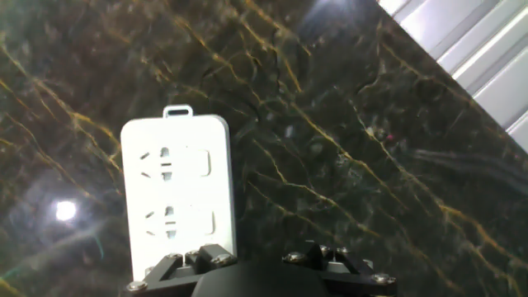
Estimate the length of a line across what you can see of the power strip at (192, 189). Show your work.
Physical size ≈ 7.4 cm
Opposite edges: (126, 195), (231, 186)
Size in pixels = √((231 - 126)² + (195 - 186)²) = 105 px
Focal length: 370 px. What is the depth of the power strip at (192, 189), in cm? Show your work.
Depth = focal length × physical size / size in pixels = 370 × 7.4 / 105 = 26.1 cm
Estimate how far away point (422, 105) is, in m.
0.288
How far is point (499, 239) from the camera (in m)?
0.297
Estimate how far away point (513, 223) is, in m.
0.296
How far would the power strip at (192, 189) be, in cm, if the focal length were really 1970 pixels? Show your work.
Depth = focal length × physical size / size in pixels = 1970 × 7.4 / 105 = 138.8 cm
